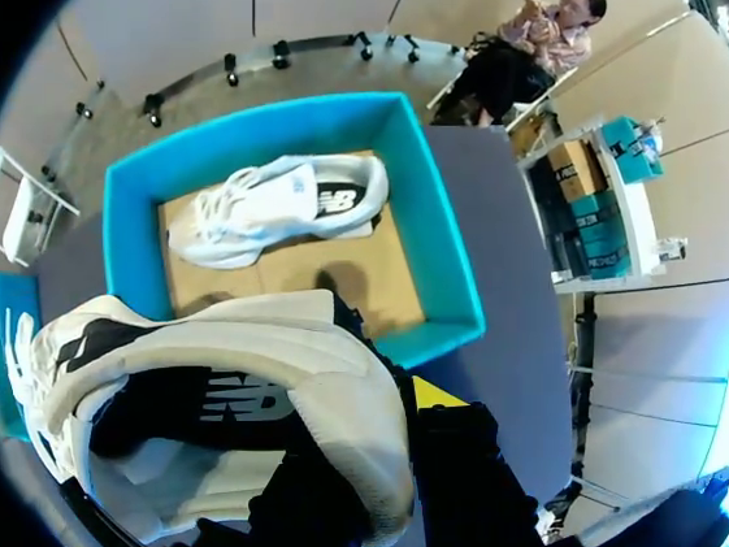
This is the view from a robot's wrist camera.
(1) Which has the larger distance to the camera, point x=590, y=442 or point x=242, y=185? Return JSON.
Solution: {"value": "point x=590, y=442"}
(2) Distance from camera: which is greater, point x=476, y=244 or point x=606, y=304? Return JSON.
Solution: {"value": "point x=606, y=304"}
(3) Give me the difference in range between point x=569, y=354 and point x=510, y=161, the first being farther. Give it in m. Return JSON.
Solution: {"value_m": 0.965}
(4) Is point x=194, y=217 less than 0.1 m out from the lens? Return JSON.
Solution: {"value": false}
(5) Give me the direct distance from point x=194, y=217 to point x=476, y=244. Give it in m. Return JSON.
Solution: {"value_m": 0.424}
